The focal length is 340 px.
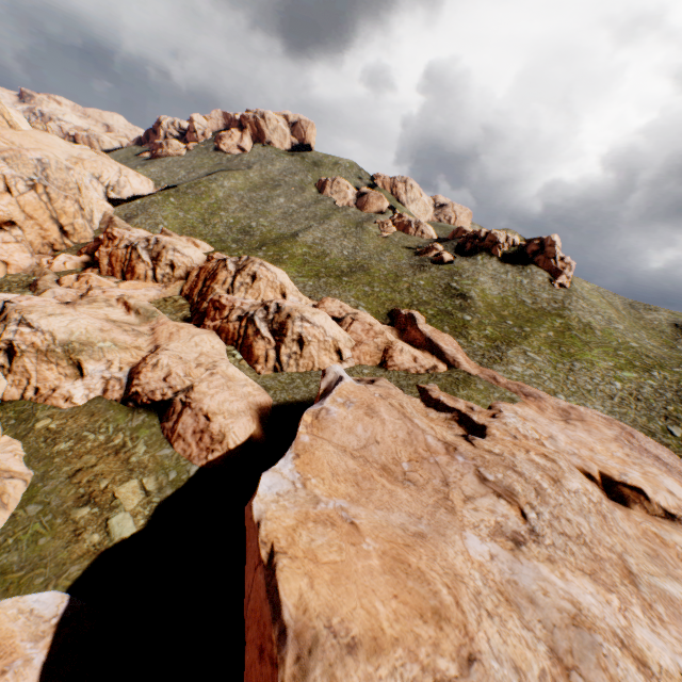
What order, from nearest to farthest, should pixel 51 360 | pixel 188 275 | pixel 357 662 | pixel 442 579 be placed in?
pixel 357 662 → pixel 442 579 → pixel 51 360 → pixel 188 275

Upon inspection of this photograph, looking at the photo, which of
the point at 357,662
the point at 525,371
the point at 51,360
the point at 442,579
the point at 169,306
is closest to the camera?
the point at 357,662

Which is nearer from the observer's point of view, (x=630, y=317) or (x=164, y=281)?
(x=164, y=281)

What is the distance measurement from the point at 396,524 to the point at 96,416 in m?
27.1

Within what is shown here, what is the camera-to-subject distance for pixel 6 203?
5266 centimetres

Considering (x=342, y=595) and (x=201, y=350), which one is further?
(x=201, y=350)

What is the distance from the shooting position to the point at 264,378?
1458 inches

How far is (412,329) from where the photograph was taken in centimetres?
4662

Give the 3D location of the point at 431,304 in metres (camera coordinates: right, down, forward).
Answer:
(15.28, -6.24, 57.88)

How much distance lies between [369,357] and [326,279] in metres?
26.2

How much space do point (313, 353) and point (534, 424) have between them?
2322 centimetres

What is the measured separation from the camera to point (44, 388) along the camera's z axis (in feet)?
99.8

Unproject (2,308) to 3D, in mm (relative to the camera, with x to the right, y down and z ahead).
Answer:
(-31936, -3068, 32188)

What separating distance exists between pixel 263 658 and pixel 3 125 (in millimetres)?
104276

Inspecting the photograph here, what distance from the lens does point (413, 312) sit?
53.9 meters

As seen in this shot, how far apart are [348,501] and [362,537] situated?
263 centimetres

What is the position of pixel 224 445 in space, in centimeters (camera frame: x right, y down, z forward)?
(-900, 809, 2630)

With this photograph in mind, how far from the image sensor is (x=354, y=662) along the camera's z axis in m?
9.45

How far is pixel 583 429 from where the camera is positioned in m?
31.8

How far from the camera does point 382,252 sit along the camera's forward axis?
79.6m

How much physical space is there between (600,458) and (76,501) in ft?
125

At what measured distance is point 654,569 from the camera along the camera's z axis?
17.7m

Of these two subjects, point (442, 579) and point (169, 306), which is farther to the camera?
point (169, 306)
